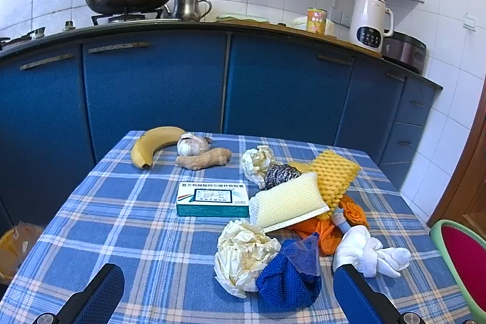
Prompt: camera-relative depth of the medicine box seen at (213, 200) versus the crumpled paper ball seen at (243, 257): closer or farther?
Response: Farther.

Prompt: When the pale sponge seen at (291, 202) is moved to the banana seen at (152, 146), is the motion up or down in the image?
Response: Up.

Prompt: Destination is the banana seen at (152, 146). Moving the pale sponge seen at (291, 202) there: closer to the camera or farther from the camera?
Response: Farther.

